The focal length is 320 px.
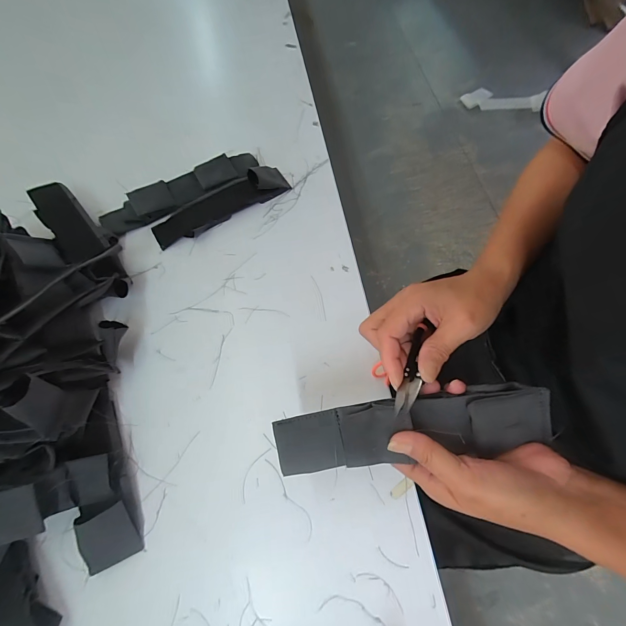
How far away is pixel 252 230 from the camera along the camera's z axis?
0.437m

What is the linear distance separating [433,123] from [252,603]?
1.790 meters

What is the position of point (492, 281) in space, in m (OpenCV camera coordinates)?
(0.139, -0.025, 0.247)

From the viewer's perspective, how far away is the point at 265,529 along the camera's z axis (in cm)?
30.3

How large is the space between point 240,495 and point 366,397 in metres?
0.160

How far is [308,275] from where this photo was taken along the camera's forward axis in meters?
0.412

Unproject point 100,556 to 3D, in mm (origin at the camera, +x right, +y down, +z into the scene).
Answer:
(-194, 223, 292)

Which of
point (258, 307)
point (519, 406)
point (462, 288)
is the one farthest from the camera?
point (258, 307)

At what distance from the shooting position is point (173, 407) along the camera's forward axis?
348 millimetres

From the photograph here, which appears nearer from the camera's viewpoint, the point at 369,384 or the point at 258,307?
the point at 369,384

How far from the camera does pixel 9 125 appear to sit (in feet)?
1.576

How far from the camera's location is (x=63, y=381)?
1.028 ft

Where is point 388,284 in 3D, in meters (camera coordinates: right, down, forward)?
(0.301, -0.113, 1.270)

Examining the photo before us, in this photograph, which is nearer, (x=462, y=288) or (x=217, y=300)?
(x=462, y=288)

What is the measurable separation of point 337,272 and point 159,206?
268 mm

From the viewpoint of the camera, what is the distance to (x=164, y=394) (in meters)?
0.353

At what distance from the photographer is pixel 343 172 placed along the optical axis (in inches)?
58.55

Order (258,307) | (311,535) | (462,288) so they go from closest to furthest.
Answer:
(462,288)
(311,535)
(258,307)

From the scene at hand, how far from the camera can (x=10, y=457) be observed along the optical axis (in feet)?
0.894

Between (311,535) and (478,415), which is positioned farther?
(311,535)

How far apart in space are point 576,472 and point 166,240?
482 millimetres

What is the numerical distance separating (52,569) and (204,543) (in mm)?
138

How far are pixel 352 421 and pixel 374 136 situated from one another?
1.630 metres
